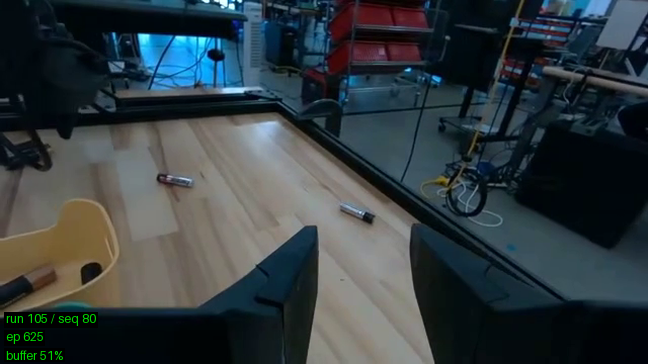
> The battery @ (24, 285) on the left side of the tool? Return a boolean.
True
